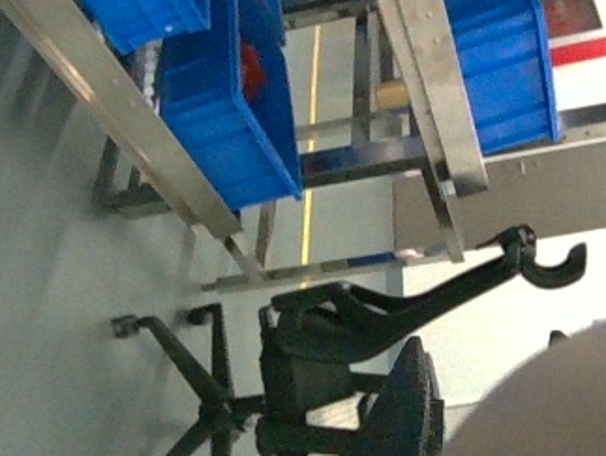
Q: What's the z-distance of pixel (x=466, y=152) from the camera? Answer in a sentence.
A: I'd estimate 148 centimetres.
Q: Is pixel (x=184, y=173) further away from the camera than pixel (x=417, y=62)?
A: Yes
Q: What's the range from the camera to pixel (x=196, y=74)? Tell me briefly.
A: 147 centimetres or so.
Q: What's the camera's distance to pixel (x=194, y=77)? Tell me briefly.
A: Around 146 centimetres.
